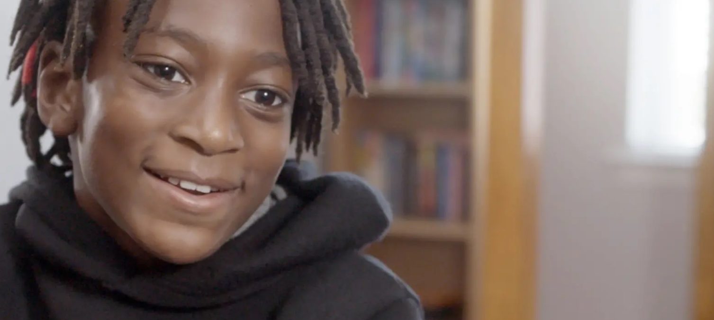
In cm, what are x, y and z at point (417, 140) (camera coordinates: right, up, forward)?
(14, 5, 279)

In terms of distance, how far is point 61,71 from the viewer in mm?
819

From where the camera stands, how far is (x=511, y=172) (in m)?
1.83

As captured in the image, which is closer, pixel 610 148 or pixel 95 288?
pixel 95 288

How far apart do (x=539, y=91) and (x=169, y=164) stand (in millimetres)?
1276

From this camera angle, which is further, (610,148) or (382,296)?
(610,148)

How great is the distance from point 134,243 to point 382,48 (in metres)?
1.99

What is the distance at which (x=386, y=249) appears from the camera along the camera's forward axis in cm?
293

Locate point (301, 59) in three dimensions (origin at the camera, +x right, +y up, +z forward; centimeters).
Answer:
(-4, 7, 77)

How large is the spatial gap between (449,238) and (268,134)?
6.85ft

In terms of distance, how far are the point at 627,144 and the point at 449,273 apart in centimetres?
54

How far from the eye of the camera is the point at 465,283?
289cm

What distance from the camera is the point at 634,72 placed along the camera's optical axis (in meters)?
2.89

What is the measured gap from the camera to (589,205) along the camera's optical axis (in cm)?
295

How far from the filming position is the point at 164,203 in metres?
0.74

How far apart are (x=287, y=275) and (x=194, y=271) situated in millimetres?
72

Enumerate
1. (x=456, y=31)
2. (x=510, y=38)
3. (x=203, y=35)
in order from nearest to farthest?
(x=203, y=35)
(x=510, y=38)
(x=456, y=31)

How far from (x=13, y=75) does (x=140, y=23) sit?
1.03 m

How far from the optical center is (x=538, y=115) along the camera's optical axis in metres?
1.92

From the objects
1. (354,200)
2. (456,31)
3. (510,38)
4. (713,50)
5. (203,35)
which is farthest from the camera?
(456,31)

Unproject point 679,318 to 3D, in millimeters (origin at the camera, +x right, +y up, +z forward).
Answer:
(787, -388, 2896)

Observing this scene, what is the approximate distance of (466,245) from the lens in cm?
284
